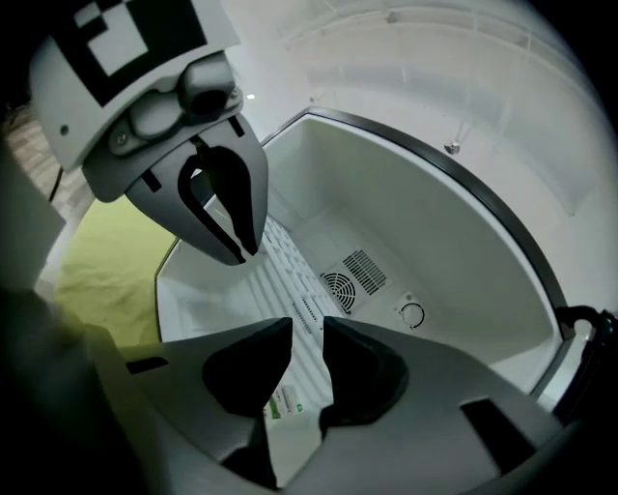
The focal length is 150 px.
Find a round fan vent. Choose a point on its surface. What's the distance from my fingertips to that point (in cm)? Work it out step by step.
Where the fingertips would meet: pixel (298, 314), depth ~ 10.7 cm
Round fan vent: pixel (341, 287), depth ~ 28.1 cm
Forward = object depth - fingertip depth = 28.1 - 10.7 = 17.4 cm
Right of the fingertips ~ 7.4 cm
Down from the fingertips ~ 2.9 cm
Straight-line distance = sqrt(forward**2 + right**2 + down**2) = sqrt(17.4**2 + 7.4**2 + 2.9**2) = 19.1 cm
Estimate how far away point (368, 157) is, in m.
0.138
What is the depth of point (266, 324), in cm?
9.2
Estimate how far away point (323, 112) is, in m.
0.161
